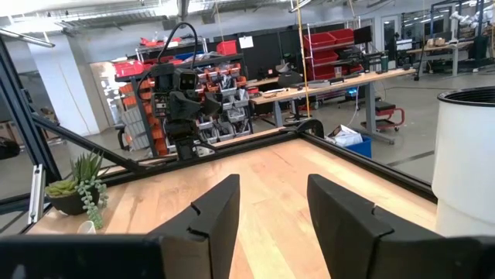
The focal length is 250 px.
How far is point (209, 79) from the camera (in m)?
2.180
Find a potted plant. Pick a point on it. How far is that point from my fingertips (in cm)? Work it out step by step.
Where the fingertips would meet: pixel (273, 183), depth: about 10.9 cm
Potted plant: pixel (76, 194), depth: about 53.6 cm
Forward = object depth - fingertip depth = 53.6 - 10.9 = 42.7 cm
Right of the fingertips: about -38.3 cm
Down from the fingertips: about 9.6 cm
Distance = sqrt(forward^2 + right^2 + down^2) = sqrt(42.7^2 + (-38.3)^2 + 9.6^2) = 58.2 cm
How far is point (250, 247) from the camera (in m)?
0.360
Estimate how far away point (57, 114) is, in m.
4.351
